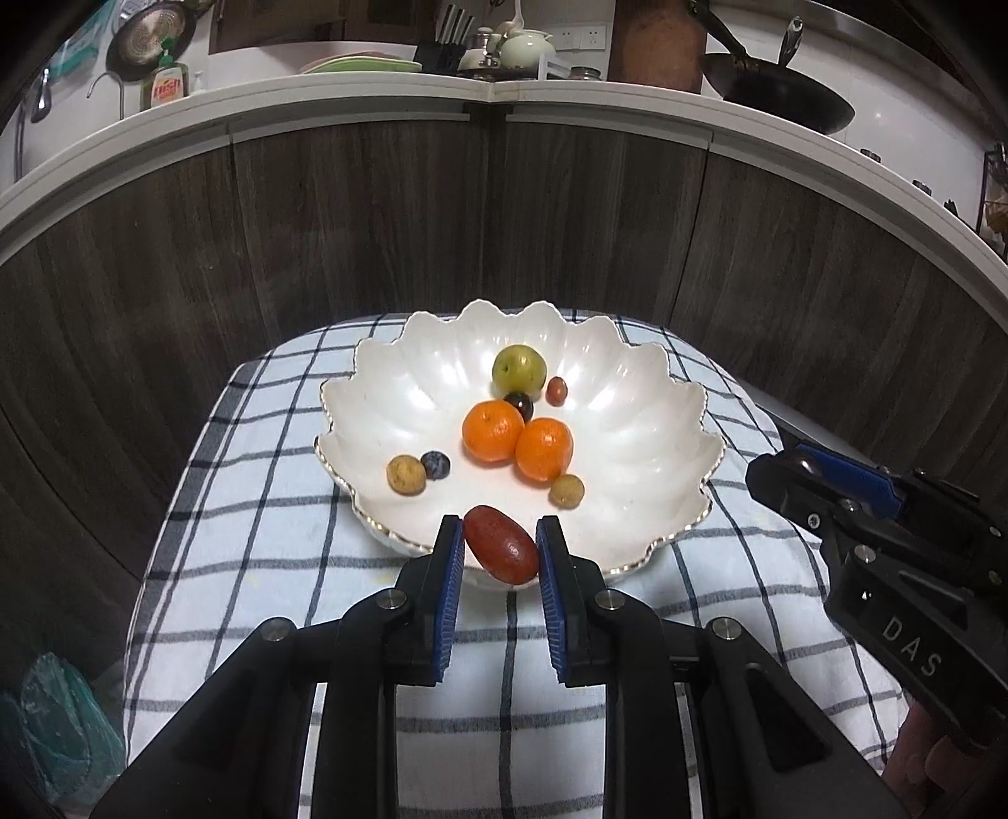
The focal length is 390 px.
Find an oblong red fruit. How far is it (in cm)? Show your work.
Location: (501, 544)
Edges: (480, 565), (520, 525)
Size in pixels = √((520 − 480)² + (565 − 525)²) = 57 px
True size ≈ 1.7 cm
Distance from the camera = focal length × true size ÷ size in pixels = 390 × 1.7 ÷ 57 = 11.6 cm
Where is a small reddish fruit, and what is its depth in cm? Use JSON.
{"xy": [556, 391], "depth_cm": 34.4}
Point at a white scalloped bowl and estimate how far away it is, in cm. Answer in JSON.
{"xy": [378, 404], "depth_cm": 30.3}
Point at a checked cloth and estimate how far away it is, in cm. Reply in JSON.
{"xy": [252, 567], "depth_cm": 21.3}
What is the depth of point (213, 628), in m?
0.173
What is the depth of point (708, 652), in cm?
5.8
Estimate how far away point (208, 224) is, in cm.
30.8
